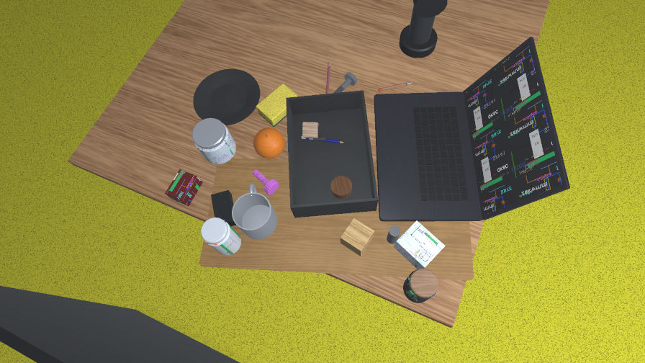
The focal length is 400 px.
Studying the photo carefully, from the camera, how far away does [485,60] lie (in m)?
1.110

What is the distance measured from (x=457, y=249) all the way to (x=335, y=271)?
11.31 inches

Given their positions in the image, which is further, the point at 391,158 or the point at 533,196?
the point at 391,158

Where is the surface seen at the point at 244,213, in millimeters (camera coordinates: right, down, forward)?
(-193, 79, 975)

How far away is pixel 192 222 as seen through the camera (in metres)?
1.812

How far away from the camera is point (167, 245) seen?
1.777 meters

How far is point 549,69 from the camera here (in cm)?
200.3

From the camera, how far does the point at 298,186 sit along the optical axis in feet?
3.272

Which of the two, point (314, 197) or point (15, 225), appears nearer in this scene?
point (314, 197)

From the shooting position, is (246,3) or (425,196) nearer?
(425,196)

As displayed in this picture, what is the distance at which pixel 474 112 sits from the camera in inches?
39.68

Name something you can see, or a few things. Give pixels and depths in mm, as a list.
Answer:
- block [356, 236]: 883 mm
- laptop [469, 146]: 998 mm
- bolt [268, 184]: 966 mm
- box [183, 187]: 976 mm

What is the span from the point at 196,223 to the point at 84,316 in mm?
717

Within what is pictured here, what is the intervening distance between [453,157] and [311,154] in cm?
36.0

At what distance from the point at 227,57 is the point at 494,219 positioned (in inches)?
50.56

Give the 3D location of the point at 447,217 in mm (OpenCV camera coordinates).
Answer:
(294, 86, 931)

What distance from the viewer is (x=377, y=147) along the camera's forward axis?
3.329ft

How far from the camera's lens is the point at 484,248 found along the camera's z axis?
1678mm
